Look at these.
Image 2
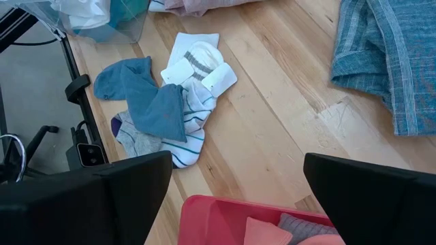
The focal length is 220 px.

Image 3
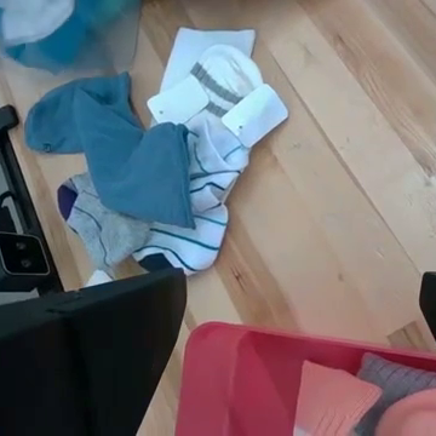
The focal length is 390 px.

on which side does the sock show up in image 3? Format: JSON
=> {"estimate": "right"}
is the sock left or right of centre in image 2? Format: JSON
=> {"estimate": "left"}
